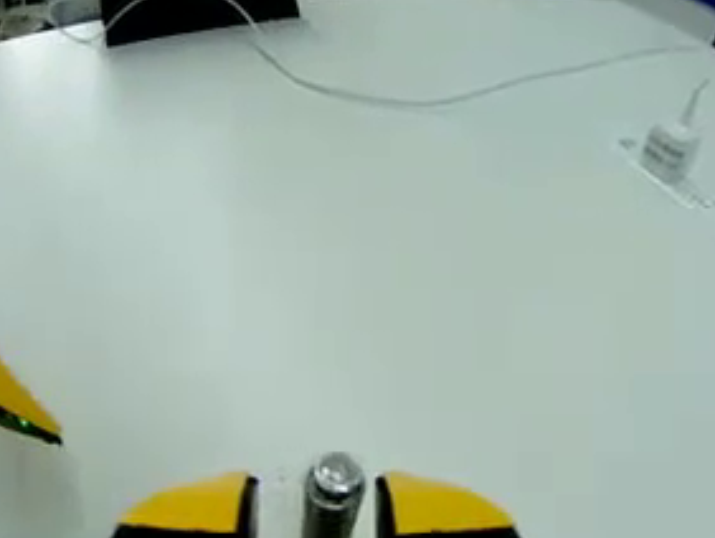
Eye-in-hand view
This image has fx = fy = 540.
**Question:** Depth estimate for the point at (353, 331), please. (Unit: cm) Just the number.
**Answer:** 23.3

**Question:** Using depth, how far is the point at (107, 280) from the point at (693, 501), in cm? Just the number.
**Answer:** 28.5

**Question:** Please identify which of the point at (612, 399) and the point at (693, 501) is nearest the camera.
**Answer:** point at (693, 501)

